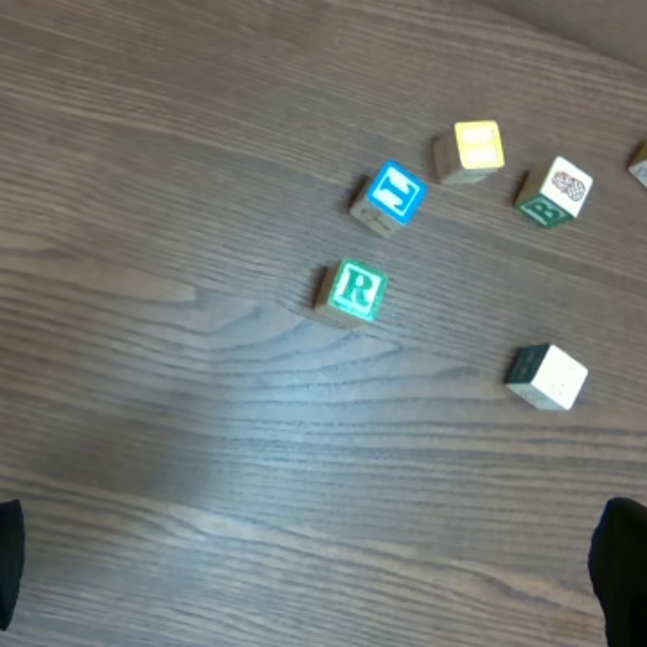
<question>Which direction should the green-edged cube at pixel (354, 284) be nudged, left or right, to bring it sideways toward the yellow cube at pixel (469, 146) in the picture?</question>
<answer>Right.</answer>
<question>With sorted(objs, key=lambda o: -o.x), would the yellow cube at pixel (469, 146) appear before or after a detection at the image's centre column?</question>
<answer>Before.</answer>
